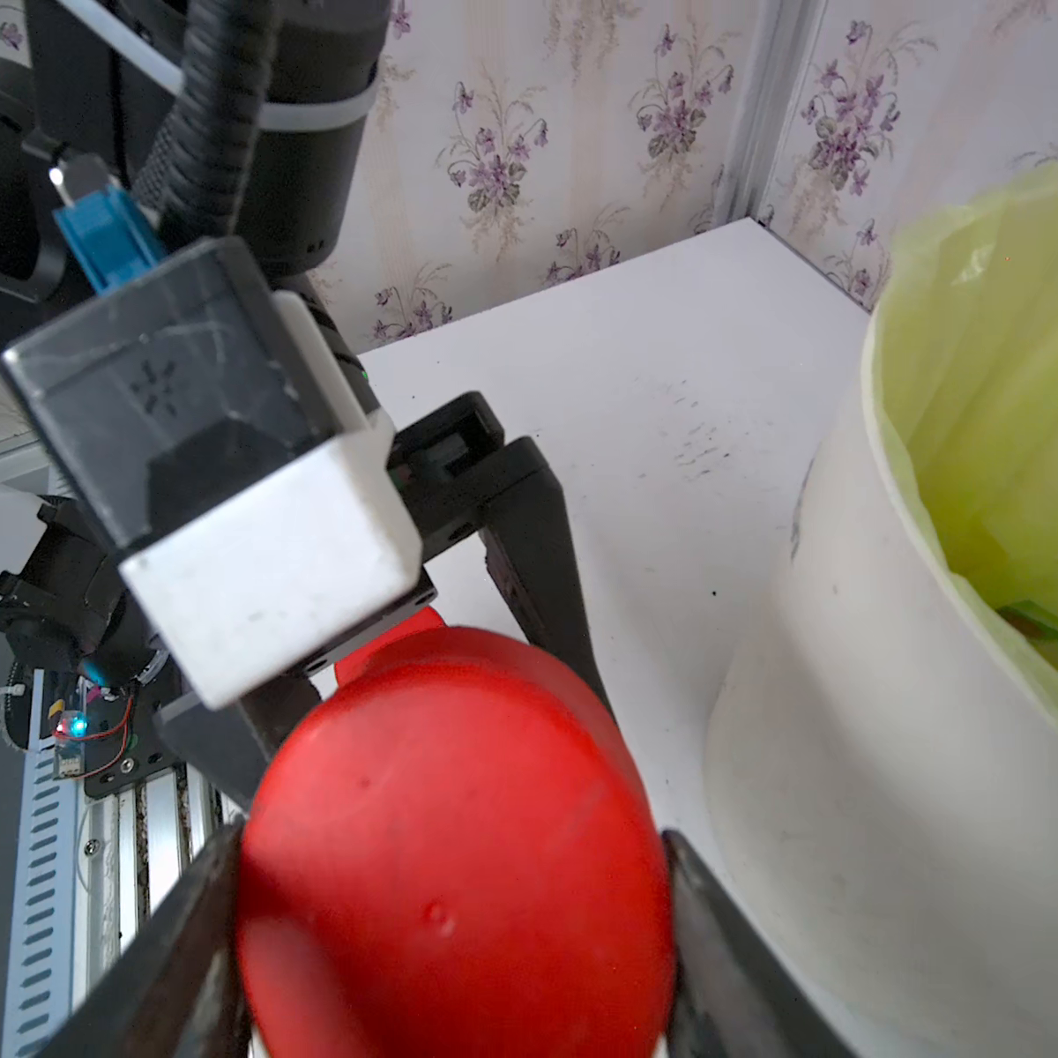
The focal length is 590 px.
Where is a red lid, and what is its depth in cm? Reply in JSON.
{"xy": [453, 872], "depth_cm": 7.9}
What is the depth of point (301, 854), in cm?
8.2
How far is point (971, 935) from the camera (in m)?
0.162
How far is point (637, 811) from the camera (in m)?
0.082
